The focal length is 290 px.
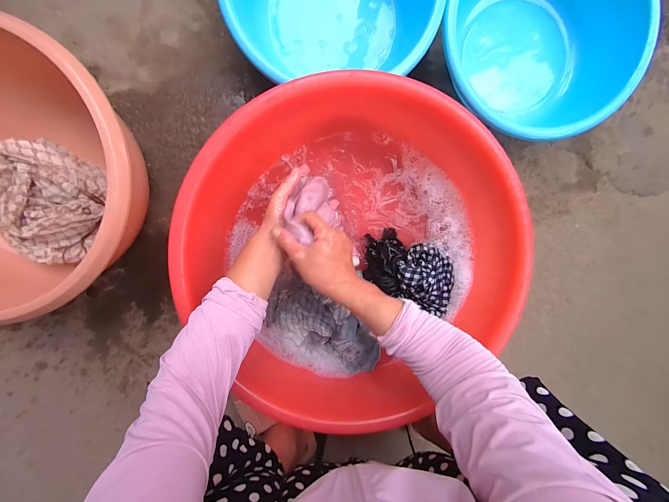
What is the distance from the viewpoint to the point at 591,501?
206mm

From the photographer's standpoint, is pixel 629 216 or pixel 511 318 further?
pixel 629 216

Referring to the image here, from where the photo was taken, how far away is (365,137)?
1.723 ft

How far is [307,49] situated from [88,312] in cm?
67.6

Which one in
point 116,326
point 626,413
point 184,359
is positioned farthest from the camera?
point 626,413

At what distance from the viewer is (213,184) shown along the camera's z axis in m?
0.420

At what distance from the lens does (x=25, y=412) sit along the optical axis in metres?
0.615

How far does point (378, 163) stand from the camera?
21.01 inches

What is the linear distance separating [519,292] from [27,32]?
2.538ft

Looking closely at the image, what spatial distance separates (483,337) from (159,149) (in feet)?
2.228

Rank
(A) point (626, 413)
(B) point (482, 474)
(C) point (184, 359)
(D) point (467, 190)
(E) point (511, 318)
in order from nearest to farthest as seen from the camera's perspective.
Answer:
(B) point (482, 474) < (C) point (184, 359) < (E) point (511, 318) < (D) point (467, 190) < (A) point (626, 413)

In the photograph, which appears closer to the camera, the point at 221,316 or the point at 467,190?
the point at 221,316

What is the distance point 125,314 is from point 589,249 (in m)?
1.000

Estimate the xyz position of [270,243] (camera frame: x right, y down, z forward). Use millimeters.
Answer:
(-94, -10, 421)

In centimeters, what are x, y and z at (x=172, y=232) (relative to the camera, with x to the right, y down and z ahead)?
(-22.7, -2.6, 40.3)

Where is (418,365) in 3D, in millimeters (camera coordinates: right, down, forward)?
(103, 140, 353)

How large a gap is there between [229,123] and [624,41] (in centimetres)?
66.0

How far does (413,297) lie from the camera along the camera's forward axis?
525 mm

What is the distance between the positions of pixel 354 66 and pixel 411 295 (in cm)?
44.3

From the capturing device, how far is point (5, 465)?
24.37 inches

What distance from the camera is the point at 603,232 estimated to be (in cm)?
63.1

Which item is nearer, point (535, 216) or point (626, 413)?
point (535, 216)

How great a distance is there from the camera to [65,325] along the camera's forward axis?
0.591 metres
